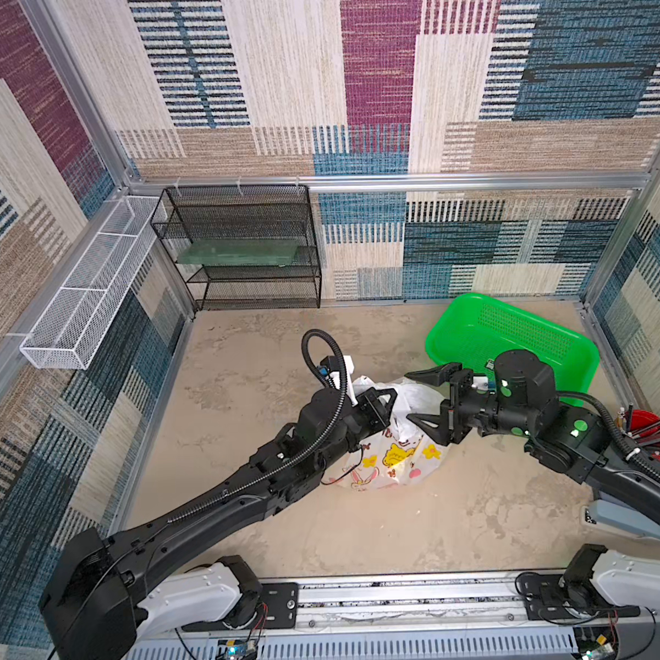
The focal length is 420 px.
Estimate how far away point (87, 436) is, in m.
0.821
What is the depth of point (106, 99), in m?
0.822
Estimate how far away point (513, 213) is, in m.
1.061
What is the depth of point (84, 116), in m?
0.817
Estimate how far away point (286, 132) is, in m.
0.879
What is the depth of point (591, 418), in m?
0.522
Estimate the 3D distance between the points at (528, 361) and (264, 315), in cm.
85.5
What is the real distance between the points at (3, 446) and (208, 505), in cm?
41.2
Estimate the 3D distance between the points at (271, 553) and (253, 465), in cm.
36.4
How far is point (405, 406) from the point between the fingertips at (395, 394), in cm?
2.9
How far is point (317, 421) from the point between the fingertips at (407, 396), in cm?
18.8
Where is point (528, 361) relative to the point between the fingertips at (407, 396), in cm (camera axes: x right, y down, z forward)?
14.2, -6.4, -15.0
